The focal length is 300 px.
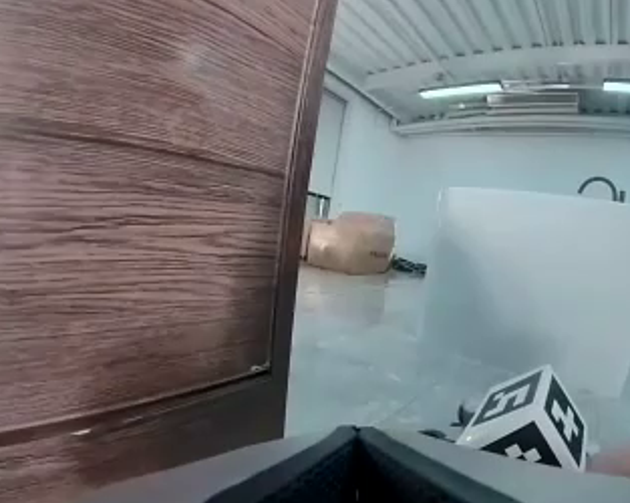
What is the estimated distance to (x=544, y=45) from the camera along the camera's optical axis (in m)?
2.52

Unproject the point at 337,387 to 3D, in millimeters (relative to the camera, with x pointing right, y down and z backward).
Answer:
(45, 303, -632)

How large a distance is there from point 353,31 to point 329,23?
405.0 centimetres

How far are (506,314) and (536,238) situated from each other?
25.9 cm

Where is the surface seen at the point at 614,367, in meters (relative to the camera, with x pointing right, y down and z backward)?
(0.836, 0.311, -0.572)

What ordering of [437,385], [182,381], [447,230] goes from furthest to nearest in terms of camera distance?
1. [447,230]
2. [437,385]
3. [182,381]

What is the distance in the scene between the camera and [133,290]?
16.2 cm

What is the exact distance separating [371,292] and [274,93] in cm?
186.2

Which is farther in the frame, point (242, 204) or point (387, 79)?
point (387, 79)

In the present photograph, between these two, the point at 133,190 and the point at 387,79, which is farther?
the point at 387,79

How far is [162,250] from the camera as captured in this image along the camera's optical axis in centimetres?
17.1

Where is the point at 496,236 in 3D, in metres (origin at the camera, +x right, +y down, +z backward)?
(0.580, -0.058, -0.876)

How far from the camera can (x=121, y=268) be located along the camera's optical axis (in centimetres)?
15.7

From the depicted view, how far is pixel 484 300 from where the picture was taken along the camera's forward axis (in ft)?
2.91

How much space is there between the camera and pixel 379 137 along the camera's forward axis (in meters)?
5.19

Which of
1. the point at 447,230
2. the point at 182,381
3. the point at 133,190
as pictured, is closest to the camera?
the point at 133,190

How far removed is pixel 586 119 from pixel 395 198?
3.42 metres

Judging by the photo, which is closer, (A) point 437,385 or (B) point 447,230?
(A) point 437,385

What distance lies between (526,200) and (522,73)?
3804 mm

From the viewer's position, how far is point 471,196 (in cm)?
94.3

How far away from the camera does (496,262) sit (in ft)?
2.85

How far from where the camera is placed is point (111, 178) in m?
0.15

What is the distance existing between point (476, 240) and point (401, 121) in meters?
5.04
